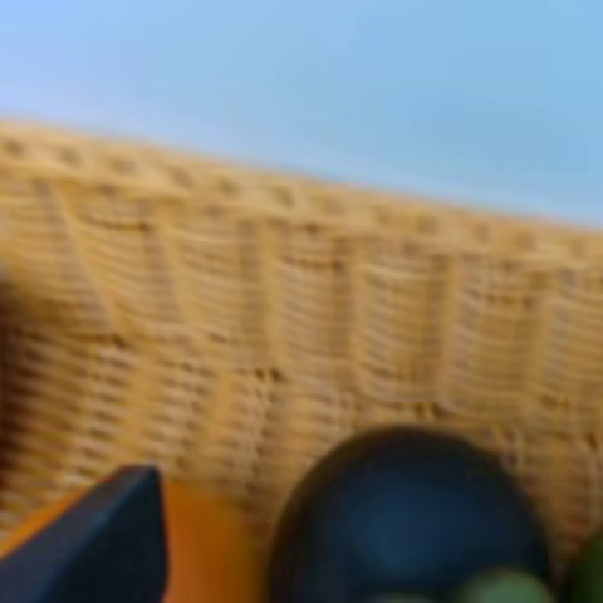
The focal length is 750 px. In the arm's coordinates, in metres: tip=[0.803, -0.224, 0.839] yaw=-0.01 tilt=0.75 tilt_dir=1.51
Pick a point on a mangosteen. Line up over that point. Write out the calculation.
Mangosteen: at (405, 503)
Where the gripper would land: (397, 526)
Offset right in the picture ~ 0.002 m
Offset up in the picture ~ 0.006 m
Picture right, in the arm's axes = (cos(yaw), sin(yaw)) = (cos(-0.01), sin(-0.01)) = (1.000, -0.010)
Picture up, in the arm's axes = (-sin(yaw), cos(yaw)) = (0.010, 1.000)
Move = offset right * picture right + offset up * picture up = 0.002 * (1.000, -0.010) + 0.006 * (0.010, 1.000) = (0.002, 0.006) m
Goal = tip + move = (0.803, -0.224) + (0.002, 0.006) = (0.805, -0.218) m
Distance to move = sqrt(0.002**2 + 0.006**2) = 0.006 m
Already lined up (within 0.02 m)? 0.006 < 0.02, so yes
